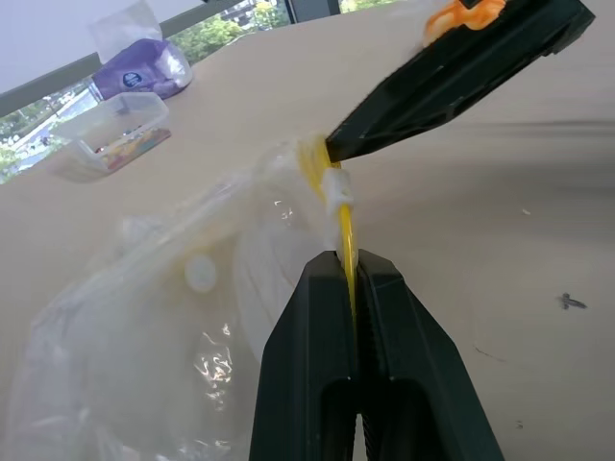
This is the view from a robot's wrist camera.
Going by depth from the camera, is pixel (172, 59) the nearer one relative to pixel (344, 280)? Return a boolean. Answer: False
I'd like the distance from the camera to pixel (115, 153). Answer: 38.9 centimetres.
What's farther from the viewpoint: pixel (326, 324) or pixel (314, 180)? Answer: Pixel (314, 180).
